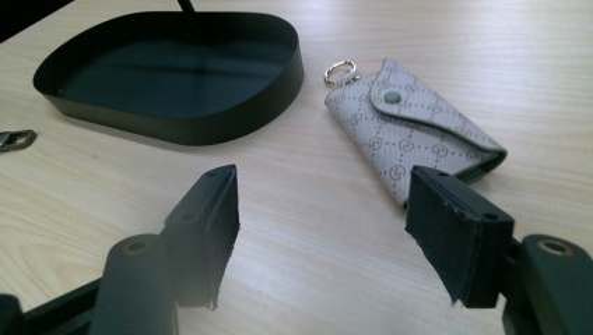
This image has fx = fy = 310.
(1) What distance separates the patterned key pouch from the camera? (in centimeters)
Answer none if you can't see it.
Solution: 17.8
